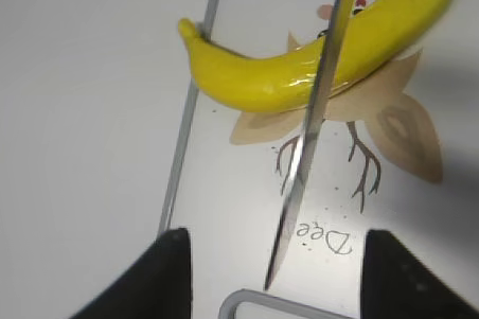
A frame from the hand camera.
**Are you pointing at the glossy yellow plastic banana closely enough that the miss is under 7 mm?**
no

**150 mm forward along the gripper axis — would that still leave it short of the glossy yellow plastic banana?**
yes

